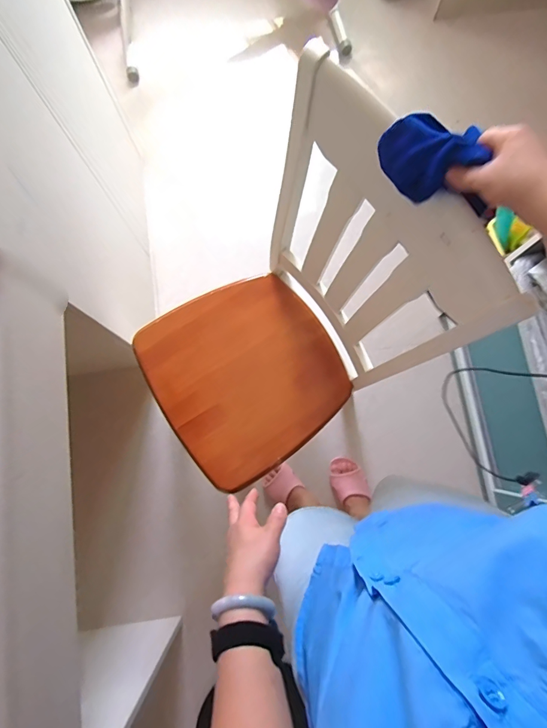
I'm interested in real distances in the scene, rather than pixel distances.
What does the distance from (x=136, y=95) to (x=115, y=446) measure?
1.20 m

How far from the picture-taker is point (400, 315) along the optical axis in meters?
1.23

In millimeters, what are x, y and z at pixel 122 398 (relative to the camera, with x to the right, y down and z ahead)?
(-427, 97, 1134)

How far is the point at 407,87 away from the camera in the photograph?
4.842ft

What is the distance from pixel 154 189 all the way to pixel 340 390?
3.194 ft

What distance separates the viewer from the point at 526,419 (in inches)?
43.82

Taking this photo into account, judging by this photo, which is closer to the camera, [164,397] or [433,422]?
[164,397]

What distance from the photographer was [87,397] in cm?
107.6

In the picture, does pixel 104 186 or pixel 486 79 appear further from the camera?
pixel 486 79

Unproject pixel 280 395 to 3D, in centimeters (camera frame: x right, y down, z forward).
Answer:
(1.6, 6.8, 86.3)

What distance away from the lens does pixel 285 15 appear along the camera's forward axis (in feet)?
4.74

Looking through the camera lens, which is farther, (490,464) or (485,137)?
(490,464)

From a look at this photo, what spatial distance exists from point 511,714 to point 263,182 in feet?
4.62

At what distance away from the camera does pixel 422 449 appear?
1156 mm

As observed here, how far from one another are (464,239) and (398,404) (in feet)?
2.47

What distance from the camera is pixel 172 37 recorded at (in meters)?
1.39

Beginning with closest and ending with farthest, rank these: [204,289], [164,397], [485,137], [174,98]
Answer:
[485,137] < [164,397] < [204,289] < [174,98]

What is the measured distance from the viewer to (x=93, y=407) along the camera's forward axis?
1.09m

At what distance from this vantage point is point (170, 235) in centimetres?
133.5

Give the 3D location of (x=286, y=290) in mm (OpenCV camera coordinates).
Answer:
(31, -169, 922)

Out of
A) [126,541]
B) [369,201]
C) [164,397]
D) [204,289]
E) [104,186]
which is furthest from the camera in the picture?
[204,289]

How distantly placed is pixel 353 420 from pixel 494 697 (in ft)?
3.51

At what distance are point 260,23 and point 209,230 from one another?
79.7 cm
